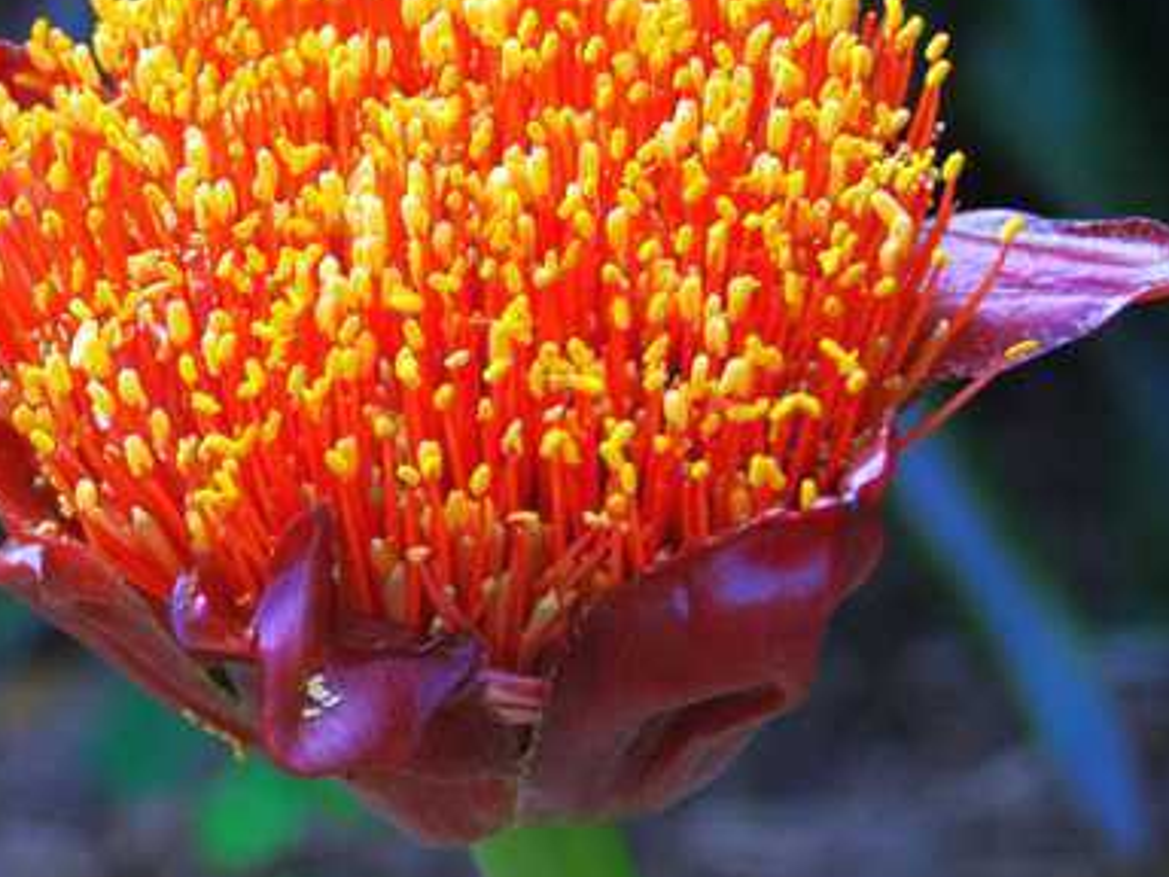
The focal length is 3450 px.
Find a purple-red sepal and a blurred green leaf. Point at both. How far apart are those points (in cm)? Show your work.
Purple-red sepal: pixel (698, 656), depth ≈ 30.2 cm
Blurred green leaf: pixel (1027, 641), depth ≈ 57.9 cm
Difference in the image plane ≈ 7.1 cm
Depth difference = 57.9 - 30.2 = 27.7 cm
Total distance = √(difference in the image plane² + depth difference²) = √(7.1² + 27.7²) = 28.6 cm
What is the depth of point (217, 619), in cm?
30.9
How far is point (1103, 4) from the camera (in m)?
0.683
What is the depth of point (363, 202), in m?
0.312
